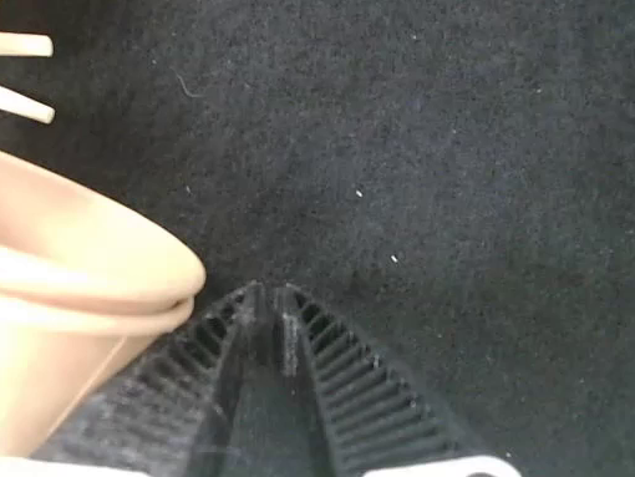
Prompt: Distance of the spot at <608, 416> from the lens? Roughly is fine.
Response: 15 centimeters

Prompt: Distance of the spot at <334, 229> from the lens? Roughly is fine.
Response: 14 centimeters

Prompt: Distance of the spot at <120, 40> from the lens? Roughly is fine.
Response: 14 centimeters

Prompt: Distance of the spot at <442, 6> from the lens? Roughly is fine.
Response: 14 centimeters

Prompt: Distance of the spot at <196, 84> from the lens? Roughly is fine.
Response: 14 centimeters

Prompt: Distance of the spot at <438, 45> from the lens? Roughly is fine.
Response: 14 centimeters

